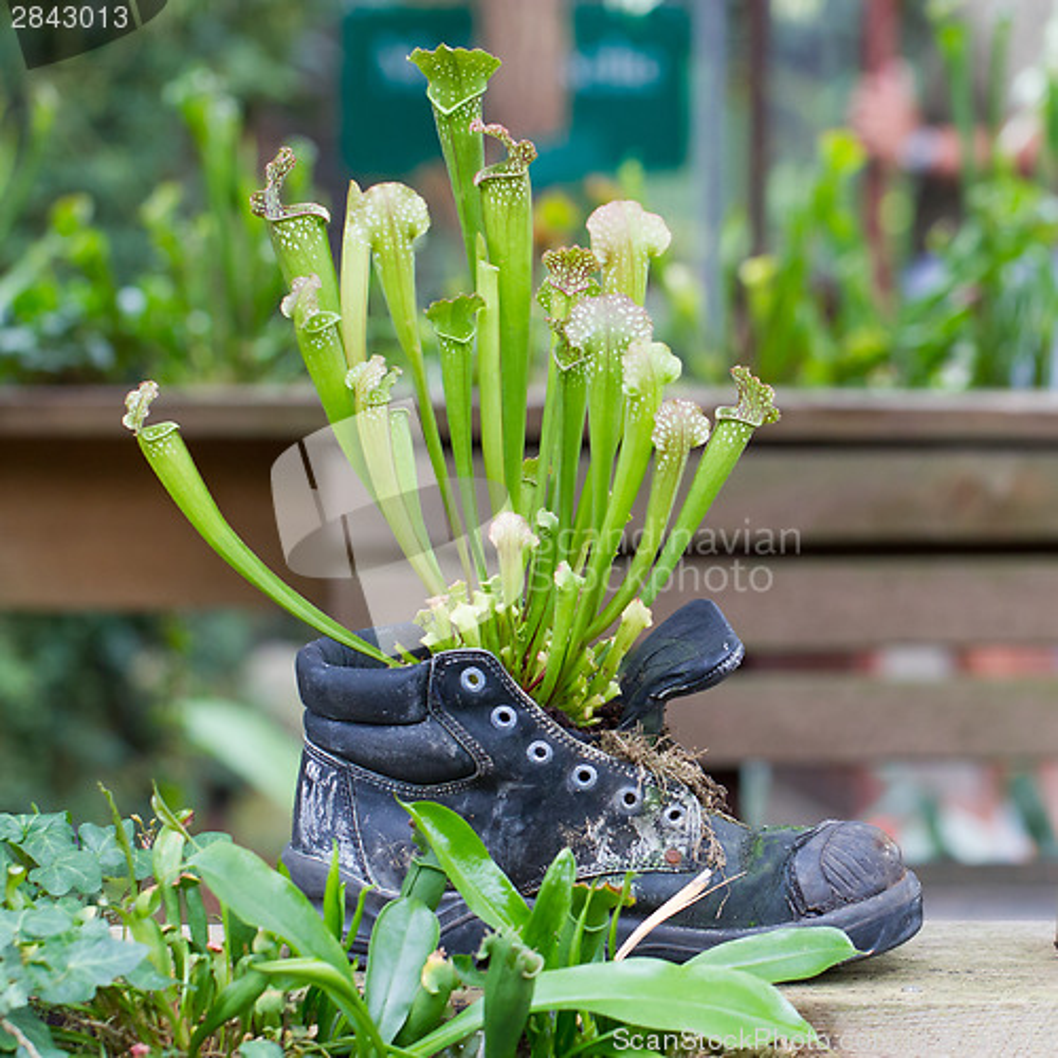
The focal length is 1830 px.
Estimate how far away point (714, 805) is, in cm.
89.5
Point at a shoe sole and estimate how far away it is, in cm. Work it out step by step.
Pixel: (659, 942)
Edges: (297, 885), (919, 923)
Size in the image = √((919 − 297)² + (923 − 885)²) = 623 px
Actual size ≈ 29.3 cm
Depth = focal length × actual size / size in the image = 1830 × 29.3 / 623 = 86.1 cm
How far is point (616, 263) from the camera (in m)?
0.867
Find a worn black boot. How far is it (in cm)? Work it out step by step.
Pixel: (570, 800)
Edges: (309, 737), (919, 889)
Size in the image = √((919 − 309)² + (889 − 737)²) = 629 px
Actual size ≈ 29.5 cm
Depth = focal length × actual size / size in the image = 1830 × 29.5 / 629 = 85.8 cm
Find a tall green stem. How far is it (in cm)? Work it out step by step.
Pixel: (219, 527)
Edges: (128, 403), (386, 663)
Size in the image = √((386 − 128)² + (663 − 403)²) = 366 px
Actual size ≈ 17.0 cm
Depth = focal length × actual size / size in the image = 1830 × 17.0 / 366 = 85.0 cm
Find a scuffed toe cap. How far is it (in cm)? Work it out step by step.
Pixel: (841, 866)
Edges: (790, 883), (898, 849)
Size in the image = √((898 − 790)² + (883 − 849)²) = 113 px
Actual size ≈ 5.4 cm
Depth = focal length × actual size / size in the image = 1830 × 5.4 / 113 = 87.5 cm
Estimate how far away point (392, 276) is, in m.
0.867
